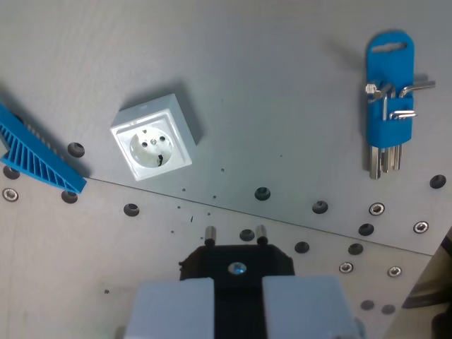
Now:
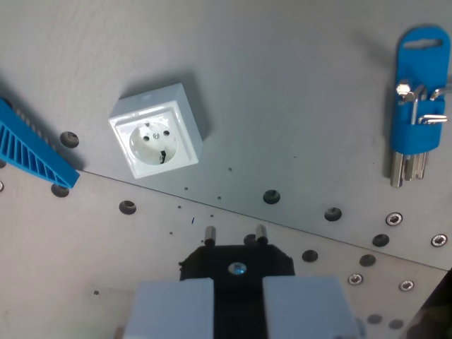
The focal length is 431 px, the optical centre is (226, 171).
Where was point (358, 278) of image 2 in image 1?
[348, 267]
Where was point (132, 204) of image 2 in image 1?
[135, 207]
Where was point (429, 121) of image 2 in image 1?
[399, 117]
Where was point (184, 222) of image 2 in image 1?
[184, 221]
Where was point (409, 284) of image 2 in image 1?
[397, 270]
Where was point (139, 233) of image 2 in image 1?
[143, 233]
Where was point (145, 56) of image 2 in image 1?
[140, 71]
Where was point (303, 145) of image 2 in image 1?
[288, 144]
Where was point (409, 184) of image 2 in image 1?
[387, 176]
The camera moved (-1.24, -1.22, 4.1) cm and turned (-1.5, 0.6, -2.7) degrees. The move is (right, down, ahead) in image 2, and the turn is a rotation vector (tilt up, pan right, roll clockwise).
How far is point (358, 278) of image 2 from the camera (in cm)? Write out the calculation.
Same point in image 1: (348, 267)
Lens distortion: small
Corrected for the turn = (348, 267) rotated by (1.5, -0.6, 2.7) degrees = (338, 260)
Shift in x = 338 - 358 = -20 px
Pixels from centre = 338 - 226 = 112 px
Depth = (focal length × move right - pixels from centre × move ahead) / shift = (431 × (-1.24) - 112 × 4.1) / (-20) = (-534.44 - 459.2) / (-20) = -993.64 / (-20) = 49.7 cm
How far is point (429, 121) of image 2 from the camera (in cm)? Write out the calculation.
Same point in image 1: (399, 117)
Lens distortion: small
Corrected for the turn = (399, 117) rotated by (1.5, -0.6, 2.7) degrees = (397, 114)
Shift in x = 397 - 429 = -32 px
Pixels from centre = 397 - 226 = 171 px
Depth = (focal length × move right - pixels from centre × move ahead) / shift = (431 × (-1.24) - 171 × 4.1) / (-32) = (-534.44 - 701.1) / (-32) = -1235.54 / (-32) = 38.6 cm
